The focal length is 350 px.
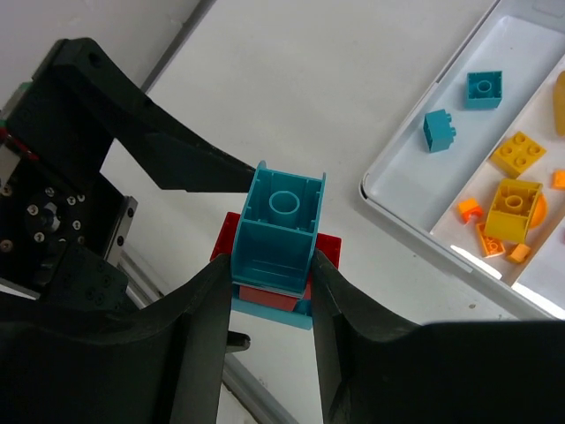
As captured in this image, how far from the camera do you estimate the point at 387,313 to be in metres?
0.08

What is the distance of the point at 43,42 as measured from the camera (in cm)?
47.2

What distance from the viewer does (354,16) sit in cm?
44.6

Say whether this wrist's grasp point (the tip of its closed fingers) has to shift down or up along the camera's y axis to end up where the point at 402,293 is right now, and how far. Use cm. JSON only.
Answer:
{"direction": "down", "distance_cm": 6.2}

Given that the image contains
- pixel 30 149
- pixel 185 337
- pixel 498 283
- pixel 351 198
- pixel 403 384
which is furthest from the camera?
pixel 351 198

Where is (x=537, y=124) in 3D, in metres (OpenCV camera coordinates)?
(0.253, -0.091, 0.345)

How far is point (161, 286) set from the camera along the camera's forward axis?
18.05 inches

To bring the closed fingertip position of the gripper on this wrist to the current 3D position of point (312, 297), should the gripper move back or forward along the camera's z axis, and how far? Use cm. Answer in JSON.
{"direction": "back", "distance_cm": 2.3}

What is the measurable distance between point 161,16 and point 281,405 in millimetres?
613

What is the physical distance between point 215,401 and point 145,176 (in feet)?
1.49

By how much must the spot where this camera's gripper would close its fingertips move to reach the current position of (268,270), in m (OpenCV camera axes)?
(-0.001, 0.005, 0.002)

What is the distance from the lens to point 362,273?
376mm

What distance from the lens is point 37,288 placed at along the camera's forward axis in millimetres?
155

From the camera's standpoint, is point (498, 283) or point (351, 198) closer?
point (498, 283)

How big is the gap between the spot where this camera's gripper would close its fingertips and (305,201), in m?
0.03

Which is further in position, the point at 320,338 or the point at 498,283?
the point at 498,283

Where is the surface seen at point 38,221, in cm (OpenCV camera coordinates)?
(-11.4, 0.3, 16.0)

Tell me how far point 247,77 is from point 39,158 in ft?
1.23

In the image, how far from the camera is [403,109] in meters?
0.40

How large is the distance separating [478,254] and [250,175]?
0.824 ft

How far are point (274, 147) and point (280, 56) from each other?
132 mm

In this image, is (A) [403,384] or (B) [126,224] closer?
(A) [403,384]

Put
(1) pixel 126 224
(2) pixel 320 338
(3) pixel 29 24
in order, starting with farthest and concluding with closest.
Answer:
(3) pixel 29 24 > (1) pixel 126 224 > (2) pixel 320 338

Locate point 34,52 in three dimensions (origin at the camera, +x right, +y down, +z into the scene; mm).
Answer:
(-340, -221, 471)

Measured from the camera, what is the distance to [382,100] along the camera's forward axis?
410mm

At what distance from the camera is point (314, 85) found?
445 millimetres

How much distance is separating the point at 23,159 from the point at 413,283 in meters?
0.34
